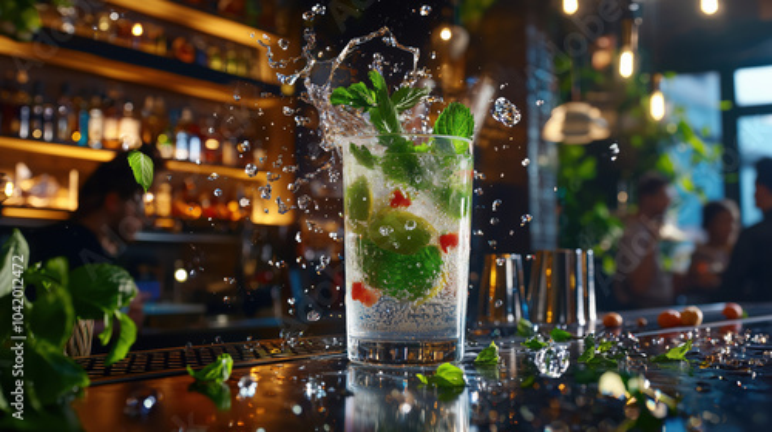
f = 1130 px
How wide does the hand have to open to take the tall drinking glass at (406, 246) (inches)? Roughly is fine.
4 inches
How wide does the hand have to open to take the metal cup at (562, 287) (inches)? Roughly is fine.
3 inches
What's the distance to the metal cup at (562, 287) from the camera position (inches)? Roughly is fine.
54 inches
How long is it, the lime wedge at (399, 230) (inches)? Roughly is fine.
2 inches
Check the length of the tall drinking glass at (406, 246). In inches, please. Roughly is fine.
7 inches
